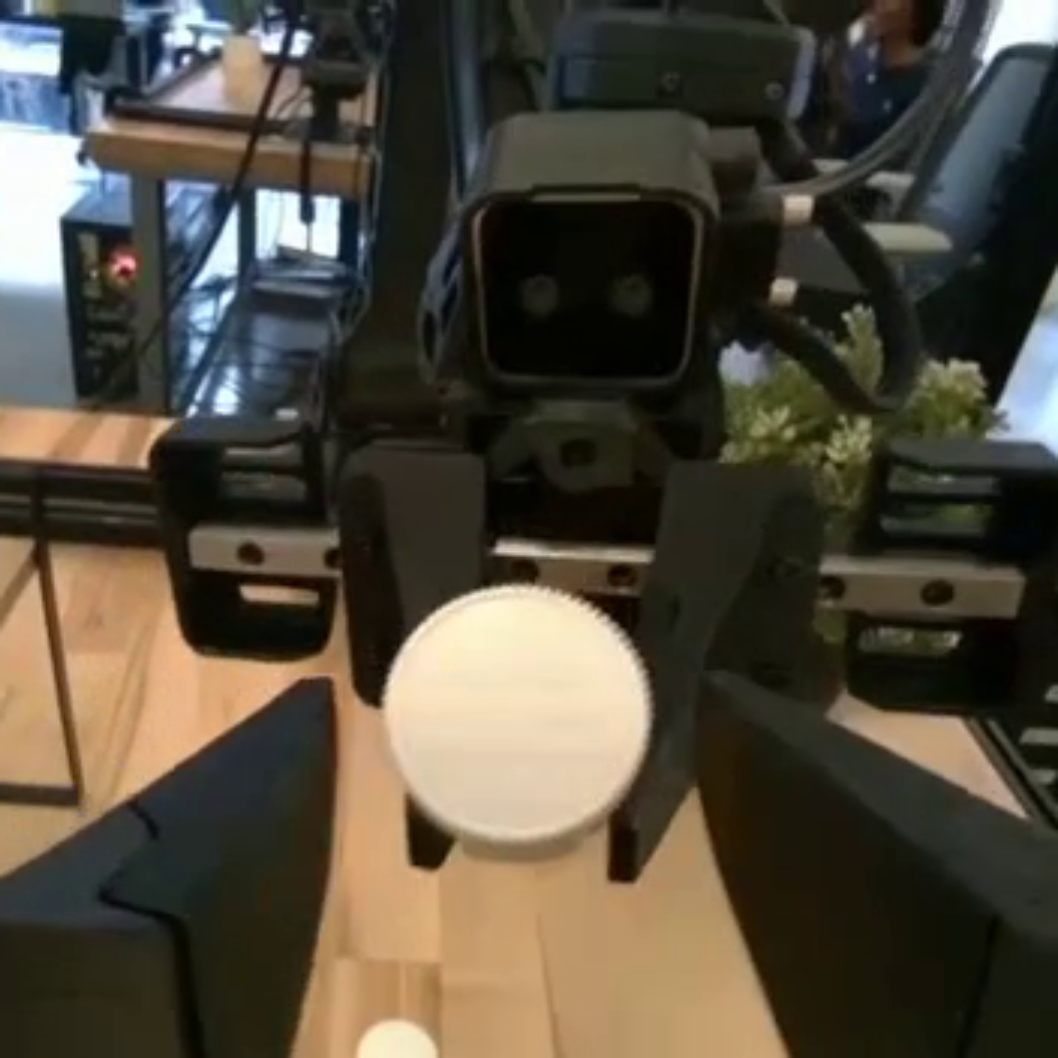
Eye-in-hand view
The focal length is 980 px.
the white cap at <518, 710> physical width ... 2.7 cm
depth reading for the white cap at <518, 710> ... 9.7 cm
